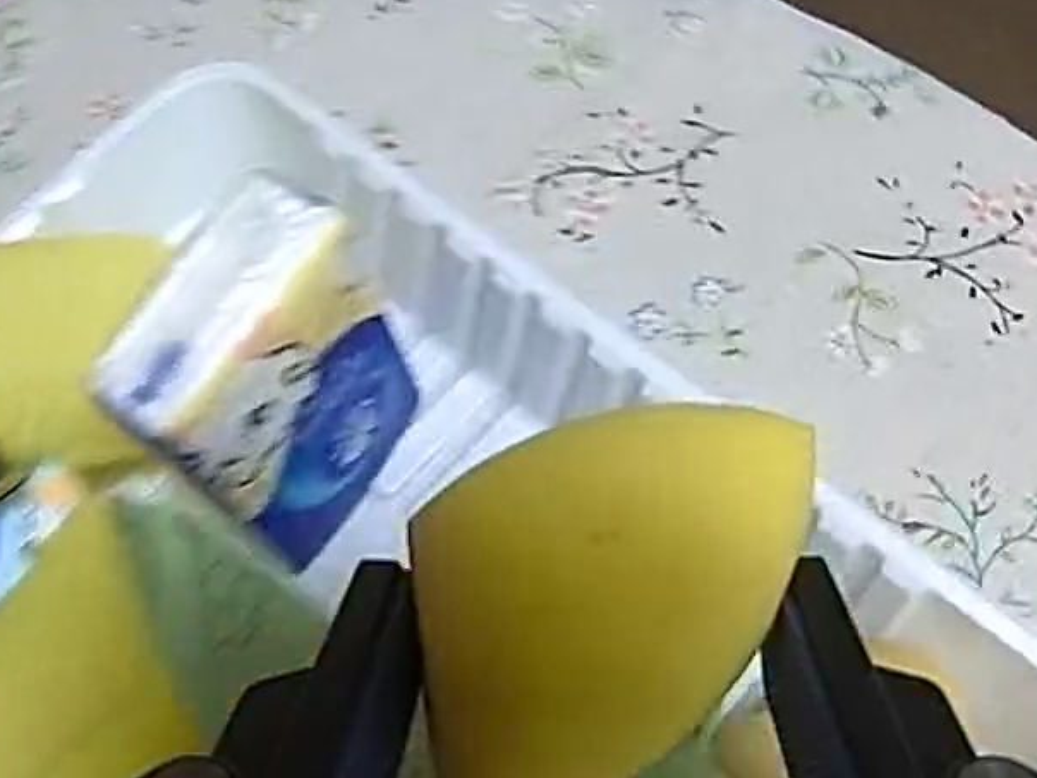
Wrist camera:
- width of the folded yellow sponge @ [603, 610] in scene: 40 millimetres.
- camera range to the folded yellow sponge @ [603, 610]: 105 millimetres.
